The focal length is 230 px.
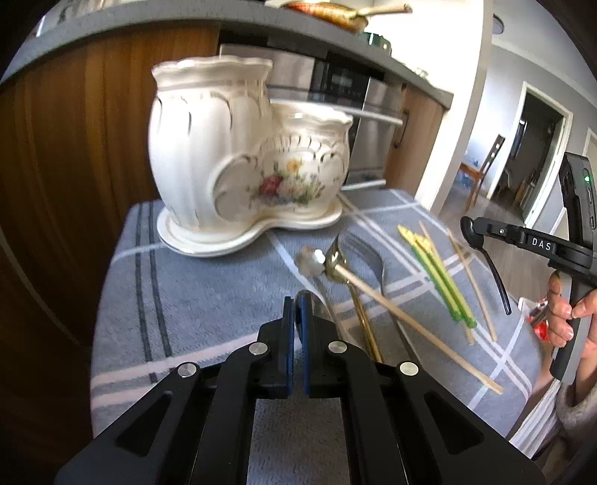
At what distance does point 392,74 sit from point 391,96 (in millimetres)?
80

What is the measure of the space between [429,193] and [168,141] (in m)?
1.208

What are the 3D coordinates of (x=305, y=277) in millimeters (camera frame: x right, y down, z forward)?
(6, 25, 190)

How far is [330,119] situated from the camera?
0.505 feet

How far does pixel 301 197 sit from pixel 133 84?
31.7 centimetres

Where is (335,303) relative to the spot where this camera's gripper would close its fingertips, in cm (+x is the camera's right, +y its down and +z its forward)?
(2.9, 0.9, 4.3)

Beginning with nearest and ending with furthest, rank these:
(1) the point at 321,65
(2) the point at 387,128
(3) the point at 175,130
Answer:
(3) the point at 175,130, (1) the point at 321,65, (2) the point at 387,128

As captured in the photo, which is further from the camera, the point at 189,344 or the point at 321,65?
the point at 321,65

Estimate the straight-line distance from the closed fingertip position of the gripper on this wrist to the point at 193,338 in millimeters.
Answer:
73

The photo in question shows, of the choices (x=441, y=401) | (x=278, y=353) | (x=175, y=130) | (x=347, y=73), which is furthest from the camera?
(x=347, y=73)

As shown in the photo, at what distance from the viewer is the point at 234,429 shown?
0.139ft

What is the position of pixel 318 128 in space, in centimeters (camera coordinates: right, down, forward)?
(1.5, -8.8, 15.6)

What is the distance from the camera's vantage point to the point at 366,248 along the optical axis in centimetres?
23.4

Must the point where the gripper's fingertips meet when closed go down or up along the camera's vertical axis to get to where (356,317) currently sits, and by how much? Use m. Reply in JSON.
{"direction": "down", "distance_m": 0.019}

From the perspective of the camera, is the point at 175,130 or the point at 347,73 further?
the point at 347,73

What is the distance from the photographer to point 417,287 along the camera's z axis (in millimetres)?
200

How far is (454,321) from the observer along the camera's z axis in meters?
0.171

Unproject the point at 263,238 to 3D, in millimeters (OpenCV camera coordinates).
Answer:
(-34, -7, 218)

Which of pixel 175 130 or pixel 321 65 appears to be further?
pixel 321 65

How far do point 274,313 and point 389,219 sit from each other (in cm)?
20.7

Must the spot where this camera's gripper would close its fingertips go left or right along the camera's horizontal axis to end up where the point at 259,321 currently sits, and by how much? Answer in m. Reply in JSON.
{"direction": "left", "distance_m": 0.027}

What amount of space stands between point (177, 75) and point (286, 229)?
174 millimetres

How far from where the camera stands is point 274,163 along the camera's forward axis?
6.17 inches

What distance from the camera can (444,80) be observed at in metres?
0.714

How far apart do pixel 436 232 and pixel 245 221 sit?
10.39 inches

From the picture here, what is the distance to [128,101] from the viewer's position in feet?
0.721

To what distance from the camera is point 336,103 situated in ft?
1.538
